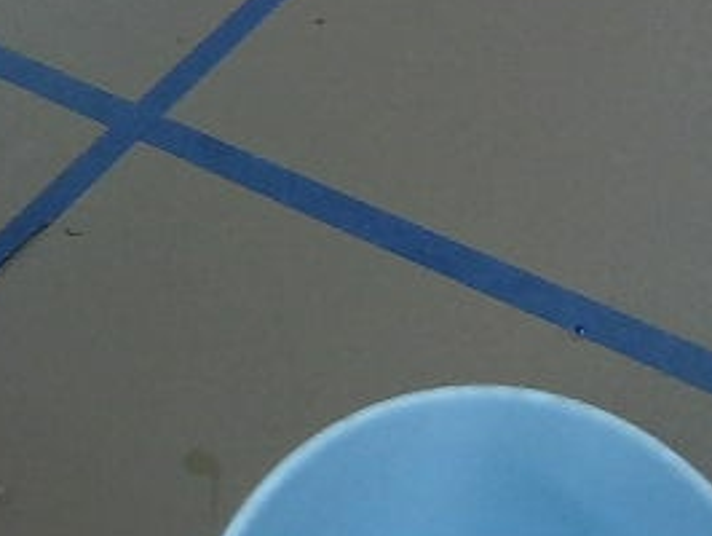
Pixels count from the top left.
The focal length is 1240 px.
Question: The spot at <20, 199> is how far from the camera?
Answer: 321 millimeters or so.

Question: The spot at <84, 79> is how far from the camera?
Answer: 348 millimeters or so.

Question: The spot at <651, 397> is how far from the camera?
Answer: 264 millimeters or so.

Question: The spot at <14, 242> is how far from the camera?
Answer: 311 millimeters or so.

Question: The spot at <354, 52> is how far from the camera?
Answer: 342 millimeters or so.

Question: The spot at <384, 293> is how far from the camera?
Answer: 289 millimeters or so.

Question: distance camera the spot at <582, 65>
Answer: Roughly 329 millimeters from the viewpoint.

